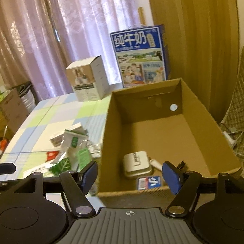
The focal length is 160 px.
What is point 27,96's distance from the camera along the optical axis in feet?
4.821

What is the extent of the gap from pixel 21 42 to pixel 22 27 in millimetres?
173

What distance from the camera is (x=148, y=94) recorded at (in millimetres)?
459

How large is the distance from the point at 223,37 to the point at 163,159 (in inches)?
30.03

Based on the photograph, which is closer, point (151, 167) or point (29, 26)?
point (151, 167)

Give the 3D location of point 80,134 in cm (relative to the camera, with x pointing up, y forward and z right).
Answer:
(-4.2, 51.6, -13.8)

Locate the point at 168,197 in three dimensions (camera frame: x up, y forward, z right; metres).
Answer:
(-0.102, 0.191, 0.062)

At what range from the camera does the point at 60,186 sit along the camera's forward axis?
82 mm

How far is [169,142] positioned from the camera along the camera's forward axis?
0.415 meters

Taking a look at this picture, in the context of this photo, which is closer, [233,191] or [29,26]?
[233,191]

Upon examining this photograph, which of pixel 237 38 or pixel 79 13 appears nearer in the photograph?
pixel 237 38

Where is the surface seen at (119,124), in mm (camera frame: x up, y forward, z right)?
(-7, 463, -8)

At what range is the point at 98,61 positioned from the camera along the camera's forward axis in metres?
0.690

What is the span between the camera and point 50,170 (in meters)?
0.381

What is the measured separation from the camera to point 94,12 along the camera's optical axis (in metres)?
1.241

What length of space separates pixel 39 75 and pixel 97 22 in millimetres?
864

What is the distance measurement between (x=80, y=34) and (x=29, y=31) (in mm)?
588

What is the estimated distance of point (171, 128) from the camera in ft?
1.504

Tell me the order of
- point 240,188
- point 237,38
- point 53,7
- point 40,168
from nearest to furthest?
1. point 240,188
2. point 40,168
3. point 237,38
4. point 53,7

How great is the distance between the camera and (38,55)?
1441 millimetres

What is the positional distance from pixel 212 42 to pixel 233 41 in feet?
0.491

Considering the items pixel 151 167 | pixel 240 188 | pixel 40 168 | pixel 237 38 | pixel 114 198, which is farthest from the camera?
pixel 237 38

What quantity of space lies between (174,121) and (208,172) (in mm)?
210
